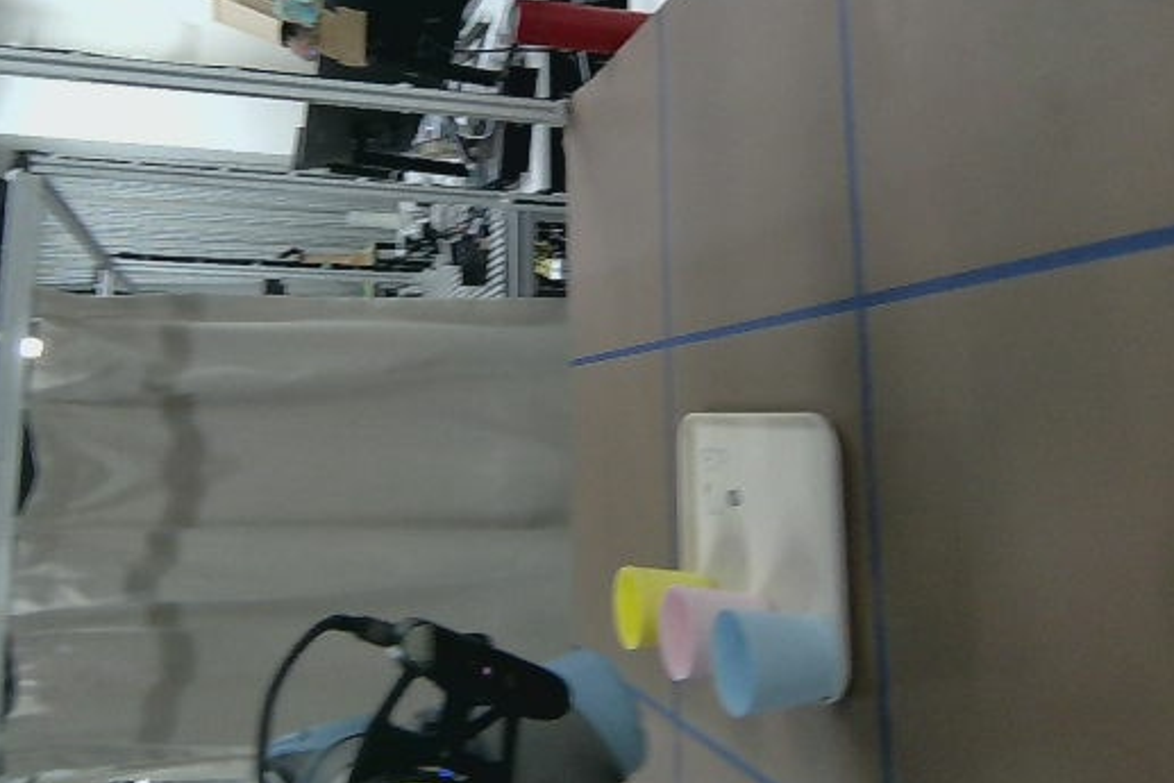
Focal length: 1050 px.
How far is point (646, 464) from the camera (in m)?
1.23
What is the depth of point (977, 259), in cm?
66.8
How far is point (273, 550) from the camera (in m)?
1.97
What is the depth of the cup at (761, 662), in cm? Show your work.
True size ≈ 10.1 cm
Edge pixels: (714, 662), (848, 662)
Size in the image = 848 − 714 = 134 px
Distance = focal length × true size ÷ size in the image = 1050 × 10.1 ÷ 134 = 79.1 cm
